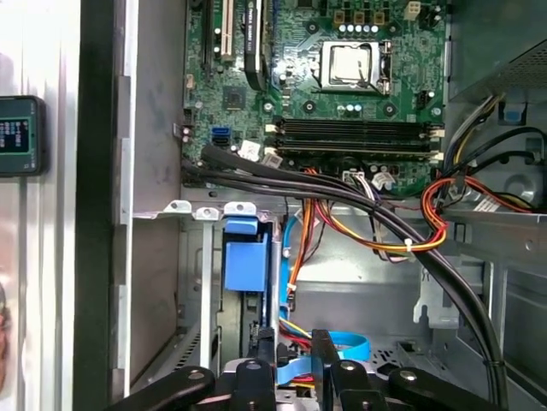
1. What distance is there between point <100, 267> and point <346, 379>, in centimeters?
13.1 cm
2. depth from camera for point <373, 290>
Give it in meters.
0.336 m
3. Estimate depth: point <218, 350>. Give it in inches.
7.4 in
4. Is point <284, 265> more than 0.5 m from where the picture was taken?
no
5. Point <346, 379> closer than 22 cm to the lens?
yes
